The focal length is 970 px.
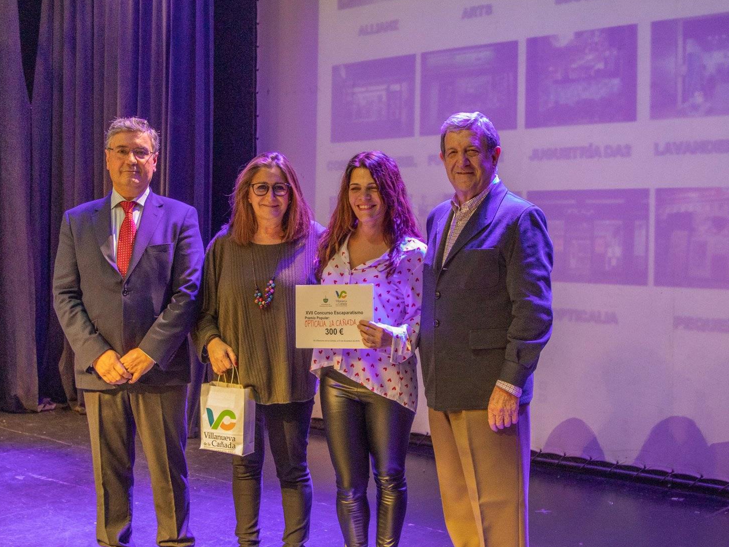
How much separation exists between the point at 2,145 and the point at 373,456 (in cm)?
465

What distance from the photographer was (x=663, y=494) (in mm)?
4511

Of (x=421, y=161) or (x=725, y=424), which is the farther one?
(x=421, y=161)

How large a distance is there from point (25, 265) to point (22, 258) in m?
0.05

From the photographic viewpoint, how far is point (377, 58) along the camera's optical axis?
566 cm

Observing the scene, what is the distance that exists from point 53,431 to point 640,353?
3438 mm

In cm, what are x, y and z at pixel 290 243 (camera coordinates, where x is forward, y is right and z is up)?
(299, -23, 9)

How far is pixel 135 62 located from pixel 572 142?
2914 mm

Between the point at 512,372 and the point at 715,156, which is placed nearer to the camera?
the point at 512,372

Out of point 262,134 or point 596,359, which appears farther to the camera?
point 262,134

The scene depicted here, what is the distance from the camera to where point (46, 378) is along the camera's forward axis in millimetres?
6694

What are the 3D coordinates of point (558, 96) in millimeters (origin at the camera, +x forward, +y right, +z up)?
(4967, 977, 888)

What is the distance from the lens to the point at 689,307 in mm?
4580

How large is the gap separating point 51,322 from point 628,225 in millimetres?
3951

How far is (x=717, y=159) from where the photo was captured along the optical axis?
451 centimetres

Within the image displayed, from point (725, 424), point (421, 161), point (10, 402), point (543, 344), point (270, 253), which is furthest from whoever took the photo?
point (10, 402)

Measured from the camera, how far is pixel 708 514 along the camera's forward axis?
165 inches

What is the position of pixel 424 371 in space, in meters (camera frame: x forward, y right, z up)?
(2.79, 0.17, -0.28)

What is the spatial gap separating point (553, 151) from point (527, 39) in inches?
23.4

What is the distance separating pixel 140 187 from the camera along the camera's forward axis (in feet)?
10.2

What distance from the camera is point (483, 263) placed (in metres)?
2.62

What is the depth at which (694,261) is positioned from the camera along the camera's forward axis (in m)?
4.57

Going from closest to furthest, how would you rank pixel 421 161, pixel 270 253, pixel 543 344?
pixel 543 344 < pixel 270 253 < pixel 421 161
